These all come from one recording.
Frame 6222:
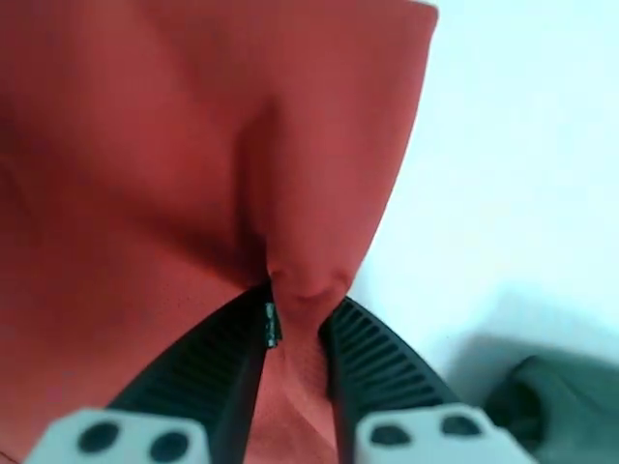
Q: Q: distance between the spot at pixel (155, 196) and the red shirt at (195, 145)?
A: roughly 1.9 cm
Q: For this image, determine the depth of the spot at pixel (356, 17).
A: roughly 10.4 cm
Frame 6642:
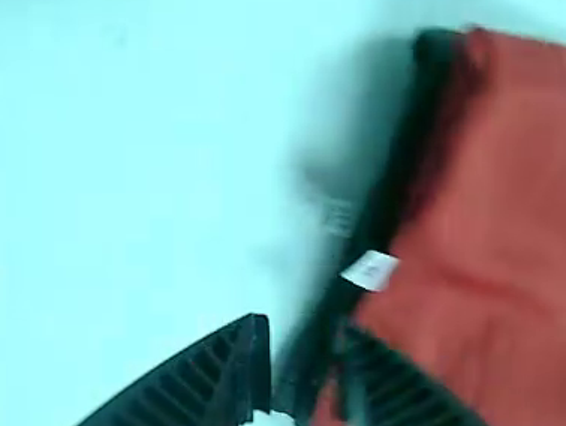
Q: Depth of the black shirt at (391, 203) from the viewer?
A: roughly 24.7 cm
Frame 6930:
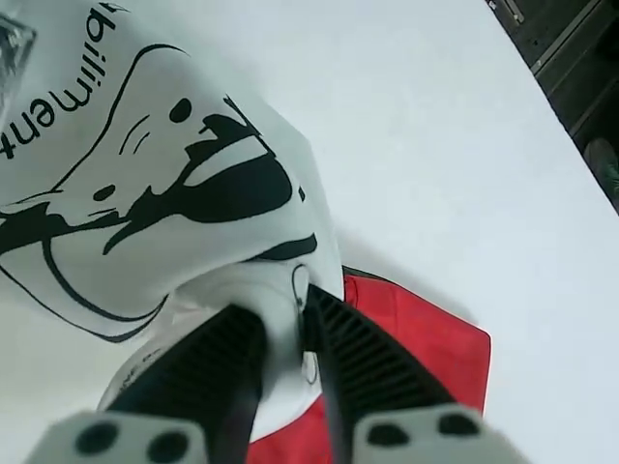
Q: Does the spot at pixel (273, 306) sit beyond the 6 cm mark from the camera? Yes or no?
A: yes
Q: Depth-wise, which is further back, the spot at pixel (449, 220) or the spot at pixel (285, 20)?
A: the spot at pixel (449, 220)
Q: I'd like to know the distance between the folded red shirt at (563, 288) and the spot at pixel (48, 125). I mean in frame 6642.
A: roughly 19.5 cm
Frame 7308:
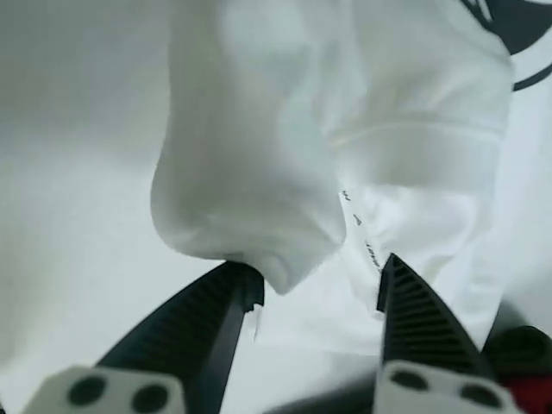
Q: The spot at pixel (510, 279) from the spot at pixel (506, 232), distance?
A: roughly 2.8 cm
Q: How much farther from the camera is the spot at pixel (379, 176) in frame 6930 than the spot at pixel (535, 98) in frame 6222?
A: 18.4 cm
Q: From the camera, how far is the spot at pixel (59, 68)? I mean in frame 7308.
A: roughly 13.9 cm
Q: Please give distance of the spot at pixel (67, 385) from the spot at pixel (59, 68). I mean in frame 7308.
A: roughly 11.2 cm
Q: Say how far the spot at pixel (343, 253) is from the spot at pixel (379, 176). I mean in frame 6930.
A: roughly 6.0 cm
